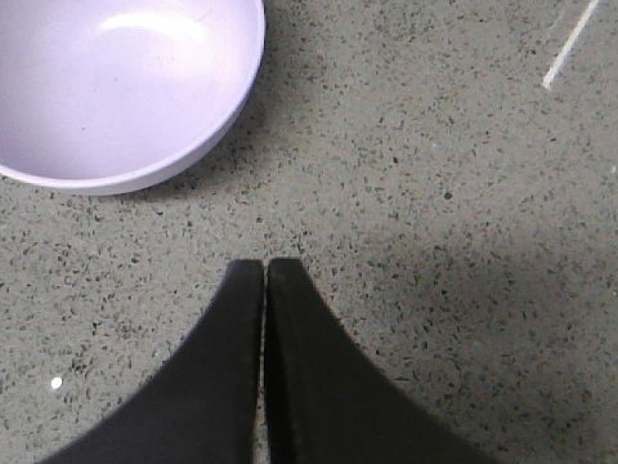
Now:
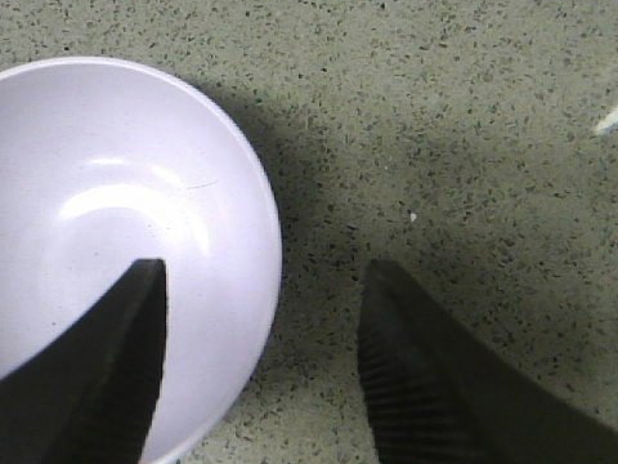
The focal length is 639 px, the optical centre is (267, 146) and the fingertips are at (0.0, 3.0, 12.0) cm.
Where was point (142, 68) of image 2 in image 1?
out of view
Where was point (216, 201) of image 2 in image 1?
[219, 31]
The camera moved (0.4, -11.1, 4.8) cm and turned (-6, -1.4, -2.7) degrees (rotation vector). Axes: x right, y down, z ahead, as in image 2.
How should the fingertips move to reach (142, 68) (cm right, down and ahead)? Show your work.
Match in image 1: out of view, so can't triangulate
Estimated depth ≈ 21.4 cm
Right of the camera = (x - centre x) * depth / focal length = (142 - 267) * 21.4 / 639 = -4.2 cm
Down from the camera = (y - centre y) * depth / focal length = (68 - 146) * 21.4 / 639 = -2.6 cm
From the fingertips = (right, down, depth) - fingertips = (-4.2, -2.6, 21.4) - (0.0, 3.0, 12.0) = (-4.2, -5.6, 9.4) cm
Between the fingers? no
